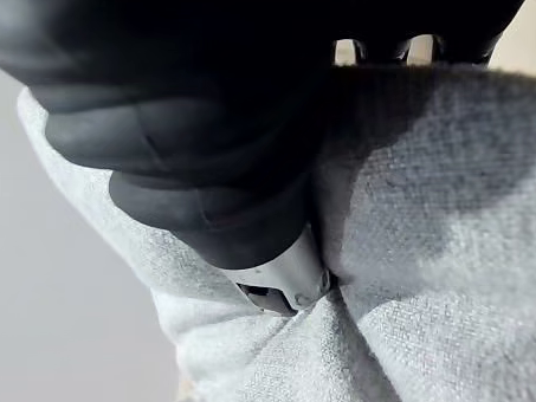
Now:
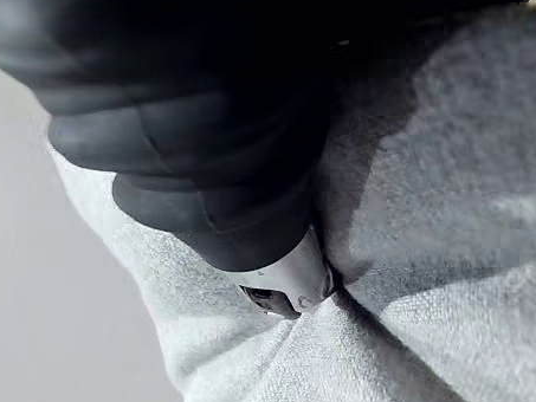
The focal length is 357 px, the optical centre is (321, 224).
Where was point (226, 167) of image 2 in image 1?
on the gripper
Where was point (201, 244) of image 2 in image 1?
on the gripper
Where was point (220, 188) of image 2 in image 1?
on the gripper
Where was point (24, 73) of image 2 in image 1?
on the gripper
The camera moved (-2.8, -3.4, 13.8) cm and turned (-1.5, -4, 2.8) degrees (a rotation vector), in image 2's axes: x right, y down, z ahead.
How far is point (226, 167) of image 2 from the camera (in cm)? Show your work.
In image 1: it moves with the camera, so can't triangulate
Depth: about 6.0 cm
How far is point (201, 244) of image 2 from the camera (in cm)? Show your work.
In image 1: it moves with the camera, so can't triangulate
Depth: about 7.0 cm
